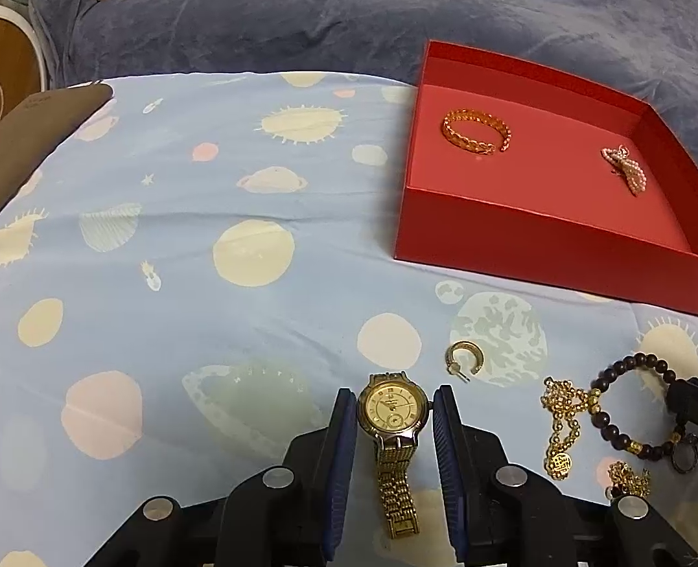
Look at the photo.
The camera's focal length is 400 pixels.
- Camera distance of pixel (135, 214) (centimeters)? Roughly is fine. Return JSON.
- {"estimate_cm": 23}
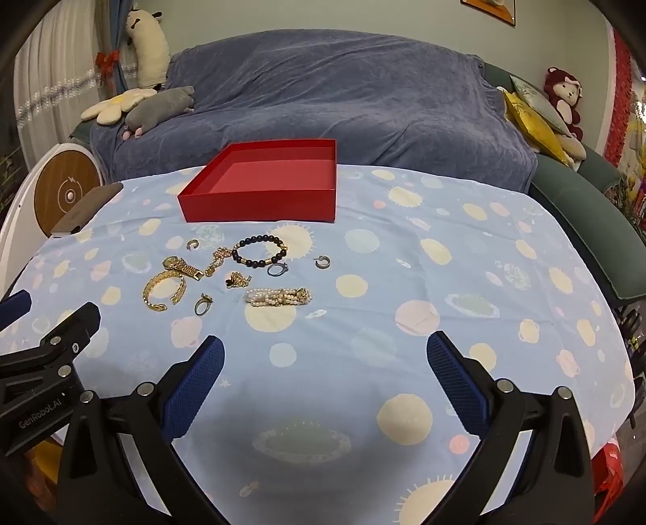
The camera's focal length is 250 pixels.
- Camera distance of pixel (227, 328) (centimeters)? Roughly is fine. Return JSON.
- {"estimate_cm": 23}
